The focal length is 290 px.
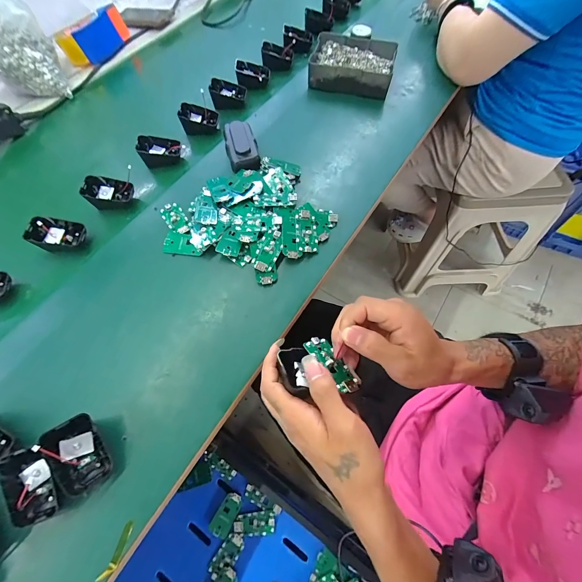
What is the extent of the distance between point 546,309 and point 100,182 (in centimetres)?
144.5

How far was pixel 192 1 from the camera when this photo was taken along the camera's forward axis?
2.825 feet

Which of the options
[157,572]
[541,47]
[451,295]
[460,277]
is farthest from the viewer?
[451,295]

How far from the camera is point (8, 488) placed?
277 mm

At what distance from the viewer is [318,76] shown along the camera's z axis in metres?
0.563

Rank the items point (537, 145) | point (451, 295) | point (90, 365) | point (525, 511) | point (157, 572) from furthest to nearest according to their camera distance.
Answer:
point (451, 295), point (537, 145), point (157, 572), point (90, 365), point (525, 511)

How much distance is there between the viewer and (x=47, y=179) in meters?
0.660

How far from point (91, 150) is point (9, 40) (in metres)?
0.215

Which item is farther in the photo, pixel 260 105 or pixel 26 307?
pixel 260 105

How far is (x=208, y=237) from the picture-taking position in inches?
16.07

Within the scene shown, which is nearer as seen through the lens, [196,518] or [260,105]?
[196,518]

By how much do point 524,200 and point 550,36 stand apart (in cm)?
37.7

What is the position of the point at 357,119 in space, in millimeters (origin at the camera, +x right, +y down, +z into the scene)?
(125, -325, 543)

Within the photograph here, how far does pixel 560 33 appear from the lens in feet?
1.589

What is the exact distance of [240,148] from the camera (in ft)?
1.550

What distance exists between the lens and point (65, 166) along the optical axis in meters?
0.677

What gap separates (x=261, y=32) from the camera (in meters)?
0.746

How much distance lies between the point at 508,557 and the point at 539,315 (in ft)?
3.579

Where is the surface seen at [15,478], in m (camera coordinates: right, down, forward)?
(-0.272, 0.185, 0.283)

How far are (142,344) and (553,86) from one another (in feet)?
2.812

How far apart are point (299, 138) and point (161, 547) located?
2.336 feet

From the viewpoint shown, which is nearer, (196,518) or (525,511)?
(525,511)

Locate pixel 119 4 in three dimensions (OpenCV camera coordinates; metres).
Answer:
(-0.488, -0.814, 0.816)
